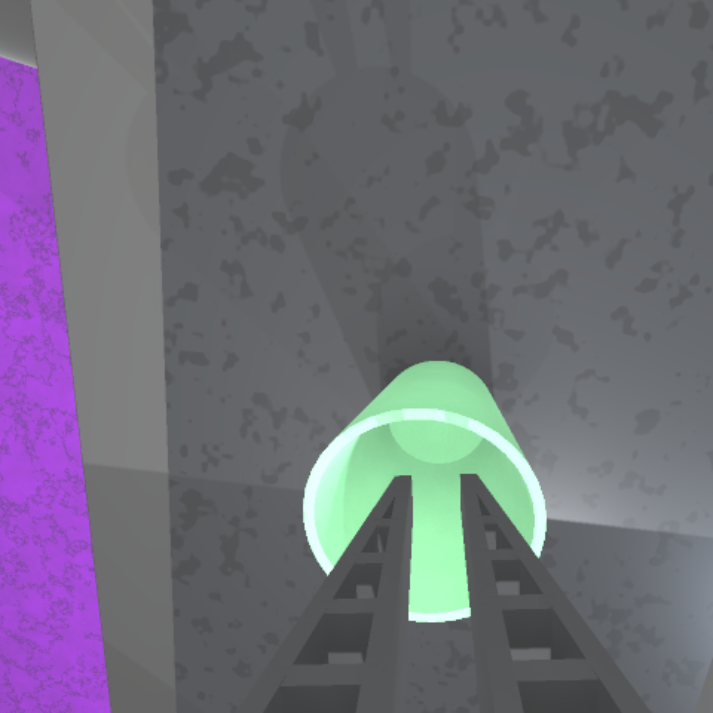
Input: What's the approach-axis offset to the cup from the fingertips in cm? Answer in JSON.
Output: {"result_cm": 7.2}
Input: which way to nudge the arm for pixel (150, 244), left or right
Answer in JSON.
Output: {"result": "left"}
Input: aim check on the cup, tolerance 1.4 centimetres
Answer in JSON.
Output: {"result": false}
Input: Quick sanity check: is pixel (513, 290) closer than 5 centimetres to the end effector tips? Answer in JSON.
Output: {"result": false}
Input: Estimate how much forward motion is left before the fingertips come level with pixel (150, 244). Report lengths in cm. Answer in JSON.
Output: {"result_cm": 9.0}
Input: how far do the fingers have to go forward to get to pixel (476, 435)
Report lengths in cm. Answer in JSON.
Output: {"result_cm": 8.0}
Input: Relative to my fingertips, how far to the side is pixel (476, 435) in cm? Answer in JSON. Positive means right.
Output: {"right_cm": 1.7}
